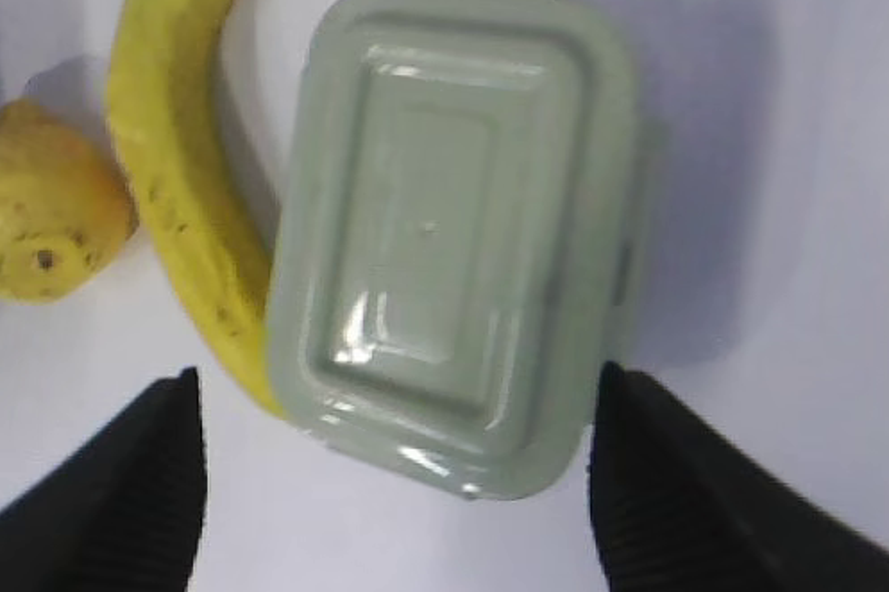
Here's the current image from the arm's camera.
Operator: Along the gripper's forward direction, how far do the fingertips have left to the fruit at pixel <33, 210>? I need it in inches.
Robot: ~7.9 in.
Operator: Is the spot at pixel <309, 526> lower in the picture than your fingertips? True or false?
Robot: True.
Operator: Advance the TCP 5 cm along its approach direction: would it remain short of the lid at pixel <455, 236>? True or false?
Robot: True.
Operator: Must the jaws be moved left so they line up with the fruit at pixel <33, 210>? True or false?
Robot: True.
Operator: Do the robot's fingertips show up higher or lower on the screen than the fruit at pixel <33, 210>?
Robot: Lower.
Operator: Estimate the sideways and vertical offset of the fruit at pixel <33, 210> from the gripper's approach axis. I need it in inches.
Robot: 5.0 in left, 1.9 in down.
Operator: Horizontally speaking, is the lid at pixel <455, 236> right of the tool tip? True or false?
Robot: True.
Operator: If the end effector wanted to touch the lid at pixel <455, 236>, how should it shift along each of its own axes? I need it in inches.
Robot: 0.8 in right, 1.0 in down, 4.8 in forward.
